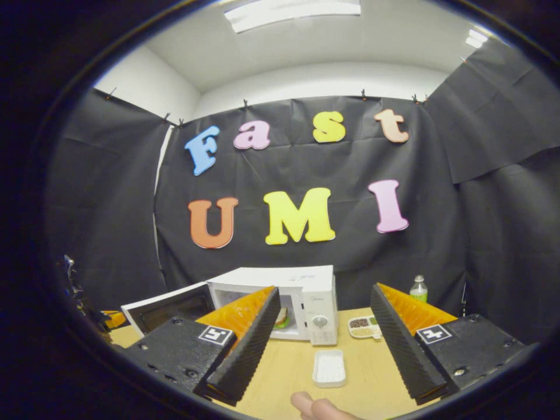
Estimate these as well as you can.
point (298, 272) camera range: 64.6 centimetres
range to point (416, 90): 108.4 centimetres
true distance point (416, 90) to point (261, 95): 155.5 centimetres
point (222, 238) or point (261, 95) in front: point (222, 238)
